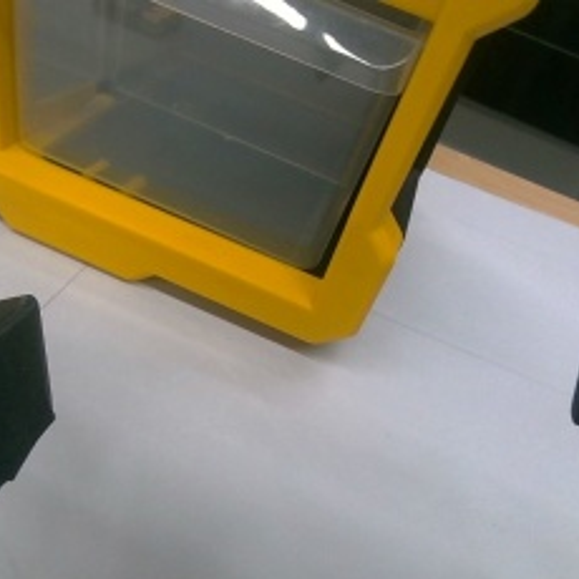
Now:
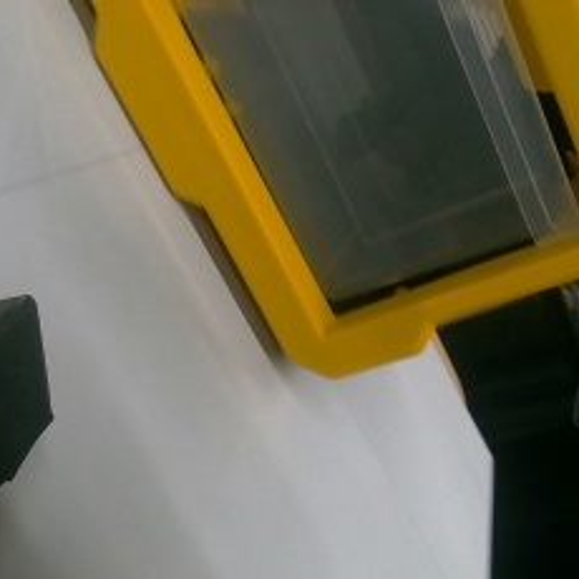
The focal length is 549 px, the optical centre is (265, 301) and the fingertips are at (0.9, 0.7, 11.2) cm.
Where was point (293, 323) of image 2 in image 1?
[284, 312]
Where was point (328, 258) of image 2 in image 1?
[296, 236]
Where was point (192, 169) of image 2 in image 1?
[124, 255]
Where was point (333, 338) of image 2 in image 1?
[322, 300]
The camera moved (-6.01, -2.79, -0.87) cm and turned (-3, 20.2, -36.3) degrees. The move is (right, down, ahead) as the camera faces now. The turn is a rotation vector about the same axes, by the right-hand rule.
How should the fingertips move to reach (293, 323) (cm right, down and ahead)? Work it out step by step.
Match in image 1: (284, 312)
Lens distortion: small
Corrected for the turn = (284, 312) rotated by (3, -20.2, 36.3) degrees = (96, 232)
Disparity in x = 96 − 293 = -197 px
Pixels from centre = 96 − 265 = -169 px
Depth = (focal length × move right − pixels from centre × move ahead) / disparity = (549 × (-6.01) − (-169) × (-0.87)) / (-197) = (-3299.49 − 147.03) / (-197) = -3446.52 / (-197) = 17.5 cm
Right of the camera = (x − centre x) × depth / focal length = (293 − 265) × 17.5 / 549 = 0.9 cm
Down from the camera = (y − centre y) × depth / focal length = (323 − 301) × 17.5 / 549 = 0.7 cm
Offset = (right, down, depth) − fingertips = (0.9, 0.7, 17.5) − (0.9, 0.7, 11.2) = (0.0, 0.0, 6.3) cm
Between the fingers? no
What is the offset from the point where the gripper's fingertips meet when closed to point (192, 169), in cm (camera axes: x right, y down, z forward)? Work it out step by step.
Match in image 1: (124, 255)
Lens distortion: small
Corrected for the turn = (124, 255) rotated by (3, -20.2, 36.3) degrees = (-23, 65)
Disparity in x = -23 − 192 = -215 px
Pixels from centre = -23 − 265 = -288 px
Depth = (focal length × move right − pixels from centre × move ahead) / disparity = (549 × (-6.01) − (-288) × (-0.87)) / (-215) = (-3299.49 − 250.56) / (-215) = -3550.05 / (-215) = 16.5 cm
Right of the camera = (x − centre x) × depth / focal length = (192 − 265) × 16.5 / 549 = -2.2 cm
Down from the camera = (y − centre y) × depth / focal length = (169 − 301) × 16.5 / 549 = -4.0 cm
Offset = (right, down, depth) − fingertips = (-2.2, -4.0, 16.5) − (0.9, 0.7, 11.2) = (-3.1, -4.7, 5.3) cm
Between the fingers? no
